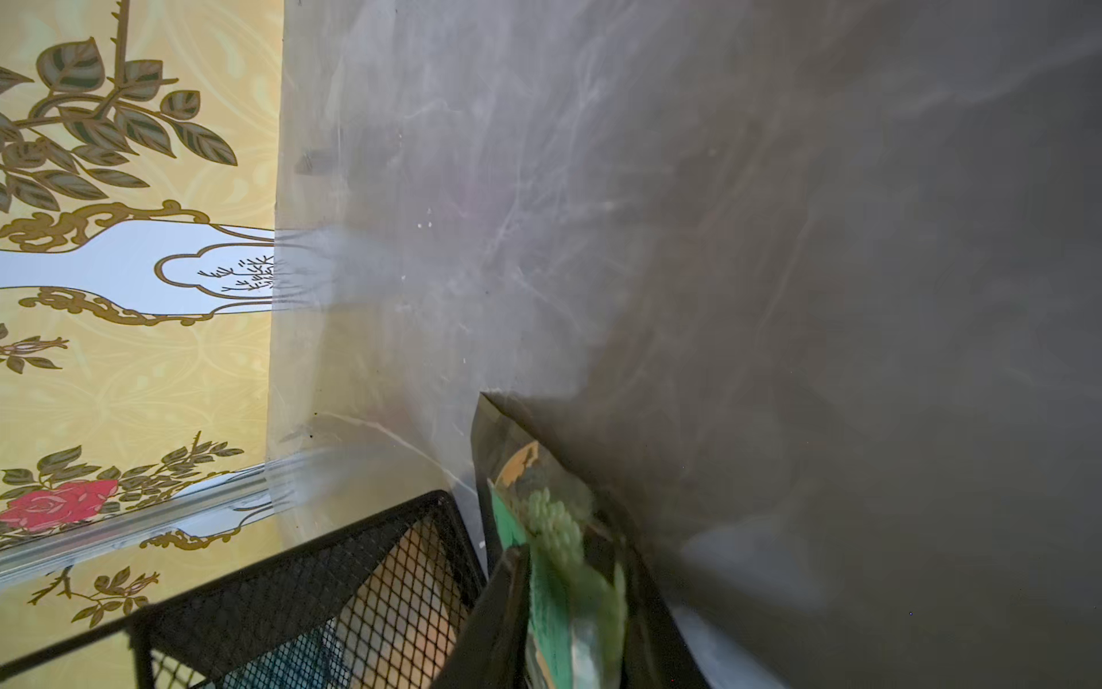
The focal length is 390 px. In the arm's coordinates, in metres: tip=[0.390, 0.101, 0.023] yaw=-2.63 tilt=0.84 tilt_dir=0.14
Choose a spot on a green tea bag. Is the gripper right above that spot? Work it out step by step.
Green tea bag: pixel (555, 525)
Spot straight below the gripper: (565, 568)
Gap right in the picture ≈ 0.000 m
Gap up in the picture ≈ 0.012 m
Picture right, in the arm's axes = (cos(yaw), sin(yaw)) = (cos(-2.63), sin(-2.63)) = (-0.872, -0.490)
Picture up, in the arm's axes = (-sin(yaw), cos(yaw)) = (0.490, -0.872)
Move = gap right × picture right + gap up × picture up = 0.000 × (-0.872, -0.490) + 0.012 × (0.490, -0.872) = (0.006, -0.010) m
Target = tip + move = (0.390, 0.101) + (0.006, -0.010) = (0.396, 0.091) m
Distance to move = √(0.006² + (-0.010)²) = 0.012 m
Lined up (within 0.02 m)? 0.012 < 0.02, so yes
